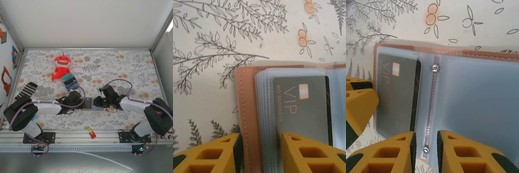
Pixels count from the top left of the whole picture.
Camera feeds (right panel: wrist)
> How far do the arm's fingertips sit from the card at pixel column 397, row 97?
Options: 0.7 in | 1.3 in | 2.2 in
2.2 in
